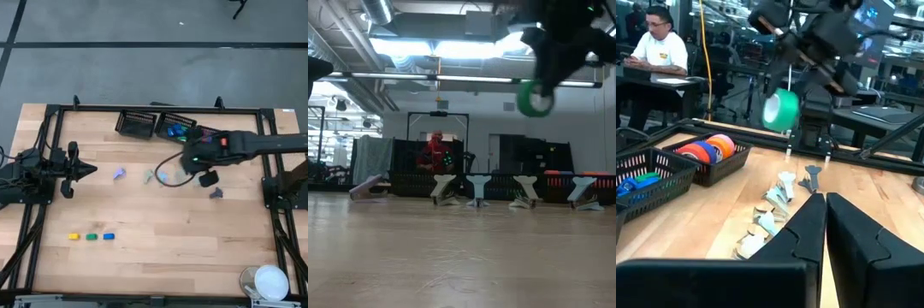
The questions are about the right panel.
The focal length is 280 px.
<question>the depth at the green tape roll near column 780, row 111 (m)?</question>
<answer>0.394 meters</answer>
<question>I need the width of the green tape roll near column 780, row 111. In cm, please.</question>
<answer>5.3 centimeters</answer>
